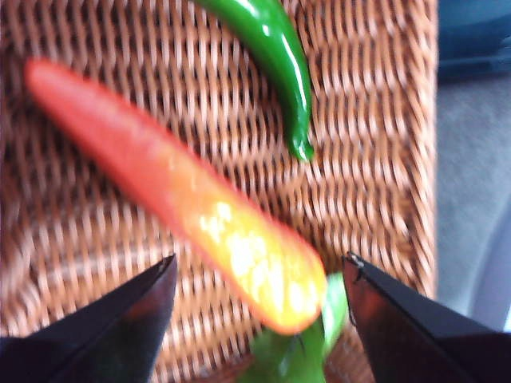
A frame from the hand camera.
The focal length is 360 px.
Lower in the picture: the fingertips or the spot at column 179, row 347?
The spot at column 179, row 347

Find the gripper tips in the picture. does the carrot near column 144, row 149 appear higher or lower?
Higher

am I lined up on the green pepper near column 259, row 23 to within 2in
No

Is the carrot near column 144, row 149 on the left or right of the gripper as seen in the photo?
Left

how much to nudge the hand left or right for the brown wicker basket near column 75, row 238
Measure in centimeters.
Left 7.4cm

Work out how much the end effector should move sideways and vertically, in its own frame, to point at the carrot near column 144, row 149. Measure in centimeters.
Left 4.1cm and up 4.1cm

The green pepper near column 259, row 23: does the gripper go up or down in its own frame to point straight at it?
Up

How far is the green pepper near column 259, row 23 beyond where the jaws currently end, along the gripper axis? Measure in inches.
1.8in

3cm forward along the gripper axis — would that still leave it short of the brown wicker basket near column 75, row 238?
No

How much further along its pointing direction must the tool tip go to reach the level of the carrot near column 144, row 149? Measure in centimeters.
1.1cm

